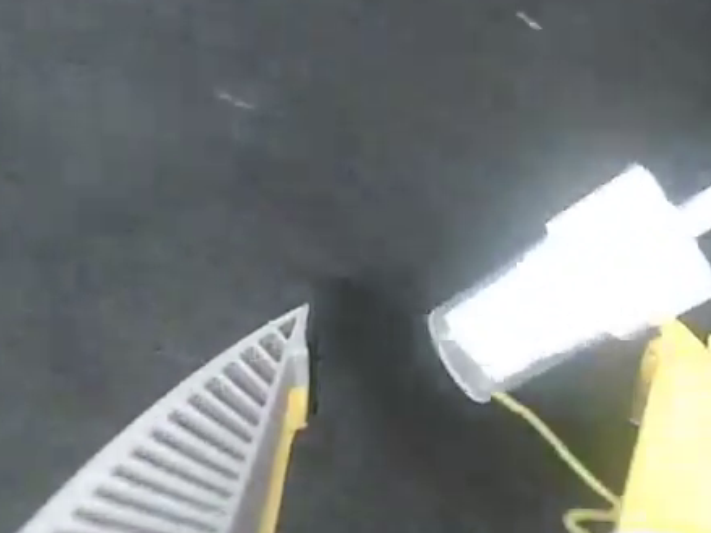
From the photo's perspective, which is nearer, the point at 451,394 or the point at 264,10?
the point at 264,10

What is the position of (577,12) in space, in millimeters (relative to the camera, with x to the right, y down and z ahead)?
(34, -38, 108)

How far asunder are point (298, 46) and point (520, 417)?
77 millimetres

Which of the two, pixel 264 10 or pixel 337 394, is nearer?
pixel 264 10

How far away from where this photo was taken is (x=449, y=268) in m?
0.126

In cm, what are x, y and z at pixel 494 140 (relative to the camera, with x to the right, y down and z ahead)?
(2.3, -2.0, 11.7)

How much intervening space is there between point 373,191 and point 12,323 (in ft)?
0.220

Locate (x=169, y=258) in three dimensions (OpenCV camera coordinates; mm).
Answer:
(-32, -1, 127)

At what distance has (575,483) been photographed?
140mm

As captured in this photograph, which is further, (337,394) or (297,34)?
(337,394)

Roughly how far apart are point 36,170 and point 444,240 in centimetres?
6.9

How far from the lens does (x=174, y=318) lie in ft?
0.427

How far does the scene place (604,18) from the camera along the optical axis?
4.26 inches

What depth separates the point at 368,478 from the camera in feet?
0.467

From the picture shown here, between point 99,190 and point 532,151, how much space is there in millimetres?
72

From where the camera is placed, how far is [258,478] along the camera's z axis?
0.098 metres

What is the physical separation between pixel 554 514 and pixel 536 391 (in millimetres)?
26

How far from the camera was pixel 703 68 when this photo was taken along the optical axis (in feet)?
0.365

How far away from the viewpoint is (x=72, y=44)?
117 millimetres

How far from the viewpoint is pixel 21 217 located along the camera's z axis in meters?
0.127

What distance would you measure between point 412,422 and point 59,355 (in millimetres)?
64
